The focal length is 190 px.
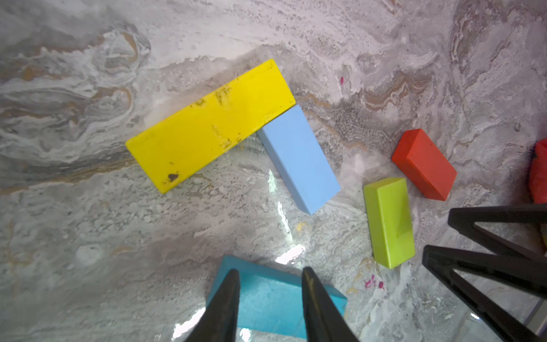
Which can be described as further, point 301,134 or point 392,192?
point 392,192

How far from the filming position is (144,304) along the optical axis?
0.105 meters

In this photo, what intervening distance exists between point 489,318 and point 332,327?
0.112 meters

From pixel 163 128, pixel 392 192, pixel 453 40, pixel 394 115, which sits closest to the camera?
pixel 163 128

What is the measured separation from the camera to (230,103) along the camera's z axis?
4.12 inches

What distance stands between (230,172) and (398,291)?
0.587ft

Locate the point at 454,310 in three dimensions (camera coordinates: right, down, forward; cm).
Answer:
(18.9, 13.8, 19.7)

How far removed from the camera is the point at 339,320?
6.4cm

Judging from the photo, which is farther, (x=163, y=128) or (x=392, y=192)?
(x=392, y=192)

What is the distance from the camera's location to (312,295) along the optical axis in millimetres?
76

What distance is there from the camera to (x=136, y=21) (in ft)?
0.335

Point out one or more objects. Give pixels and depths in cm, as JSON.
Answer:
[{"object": "red block", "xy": [423, 164], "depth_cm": 15.8}]

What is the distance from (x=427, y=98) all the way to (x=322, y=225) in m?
0.153

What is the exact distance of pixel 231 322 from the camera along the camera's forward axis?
3.13 inches

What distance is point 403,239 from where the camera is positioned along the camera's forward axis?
151 millimetres

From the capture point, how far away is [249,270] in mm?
112

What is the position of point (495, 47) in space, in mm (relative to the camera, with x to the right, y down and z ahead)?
(255, -129, 217)

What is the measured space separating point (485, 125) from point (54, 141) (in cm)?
36.4
